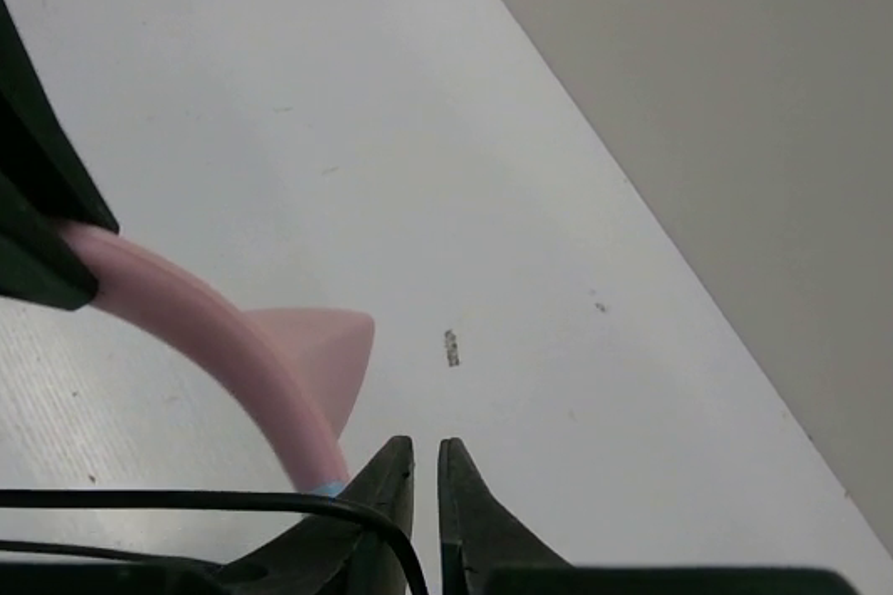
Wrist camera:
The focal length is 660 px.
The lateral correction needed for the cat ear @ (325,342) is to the left.
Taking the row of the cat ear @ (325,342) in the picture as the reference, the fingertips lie below it.
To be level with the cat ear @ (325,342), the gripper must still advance 51 mm.
